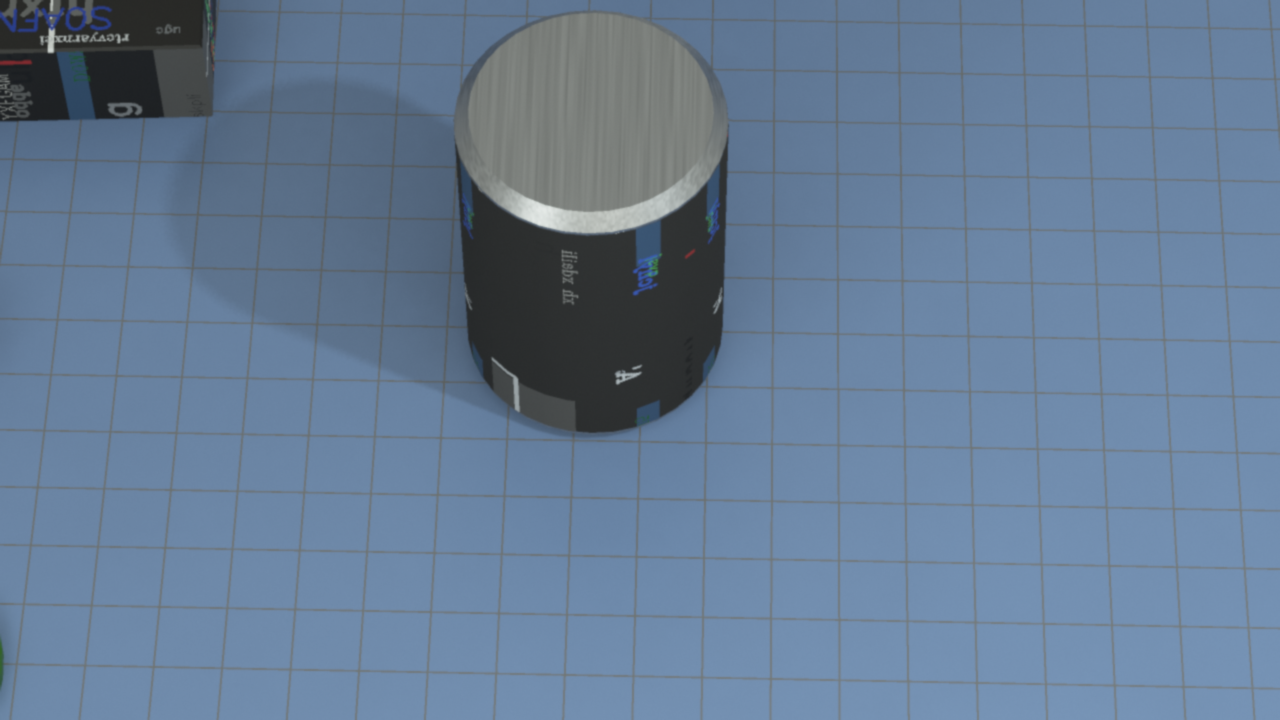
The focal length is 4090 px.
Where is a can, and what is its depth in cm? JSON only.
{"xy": [593, 219], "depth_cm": 108.1}
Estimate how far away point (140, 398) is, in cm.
117.9
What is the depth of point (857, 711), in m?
1.124
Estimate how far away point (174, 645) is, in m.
1.135
